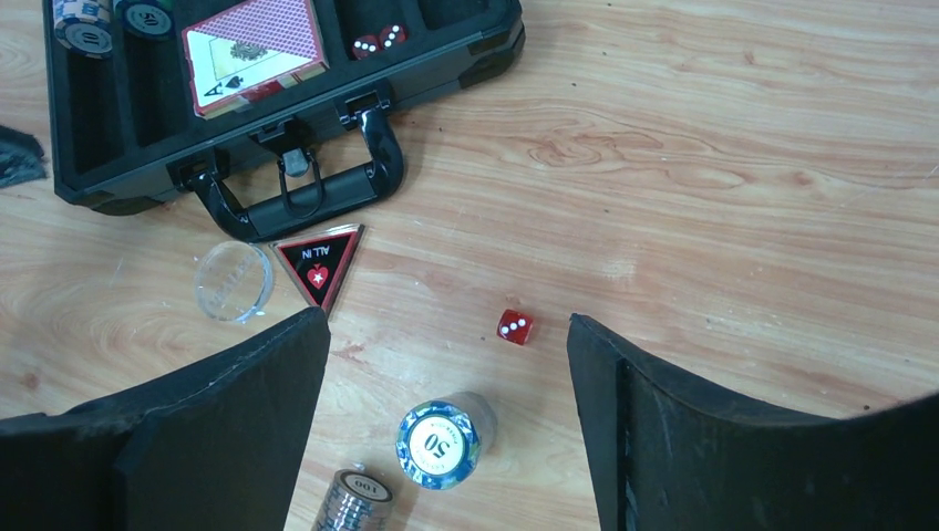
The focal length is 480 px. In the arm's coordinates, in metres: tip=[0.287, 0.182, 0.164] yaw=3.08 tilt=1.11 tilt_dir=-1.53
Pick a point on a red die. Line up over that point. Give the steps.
Red die: pixel (516, 323)
Where the gripper would land: (506, 345)
Error right in the picture: about 0.008 m
Error up in the picture: about 0.012 m
Picture right, in the arm's axes = (cos(yaw), sin(yaw)) = (cos(3.08), sin(3.08)) = (-0.998, 0.062)
Picture up, in the arm's axes = (-sin(yaw), cos(yaw)) = (-0.062, -0.998)
Move = error right * picture right + error up * picture up = 0.008 * (-0.998, 0.062) + 0.012 * (-0.062, -0.998) = (-0.009, -0.011) m
Target = tip + move = (0.287, 0.182) + (-0.009, -0.011) = (0.278, 0.171) m
Length of the move = sqrt((-0.009)^2 + (-0.011)^2) = 0.014 m
Lined up before the move (within 0.02 m)? 0.014 < 0.02, so yes
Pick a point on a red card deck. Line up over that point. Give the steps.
Red card deck: pixel (256, 54)
Where the gripper would land: (506, 345)
Error right in the picture: about -0.145 m
Error up in the picture: about 0.178 m
Picture right, in the arm's axes = (cos(yaw), sin(yaw)) = (cos(3.08), sin(3.08)) = (-0.998, 0.062)
Picture up, in the arm's axes = (-sin(yaw), cos(yaw)) = (-0.062, -0.998)
Move = error right * picture right + error up * picture up = -0.145 * (-0.998, 0.062) + 0.178 * (-0.062, -0.998) = (0.134, -0.187) m
Target = tip + move = (0.287, 0.182) + (0.134, -0.187) = (0.421, -0.005) m
Length of the move = sqrt(0.134^2 + (-0.187)^2) = 0.230 m
Lined up before the move (within 0.02 m)? 0.230 >= 0.02, so no
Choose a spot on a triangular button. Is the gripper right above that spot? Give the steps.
Triangular button: pixel (315, 257)
Where the gripper would land: (506, 345)
Error right in the picture: about -0.128 m
Error up in the picture: about 0.060 m
Picture right, in the arm's axes = (cos(yaw), sin(yaw)) = (cos(3.08), sin(3.08)) = (-0.998, 0.062)
Picture up, in the arm's axes = (-sin(yaw), cos(yaw)) = (-0.062, -0.998)
Move = error right * picture right + error up * picture up = -0.128 * (-0.998, 0.062) + 0.060 * (-0.062, -0.998) = (0.124, -0.068) m
Target = tip + move = (0.287, 0.182) + (0.124, -0.068) = (0.411, 0.114) m
Length of the move = sqrt(0.124^2 + (-0.068)^2) = 0.141 m
Lined up (within 0.02 m)? 0.141 >= 0.02, so no
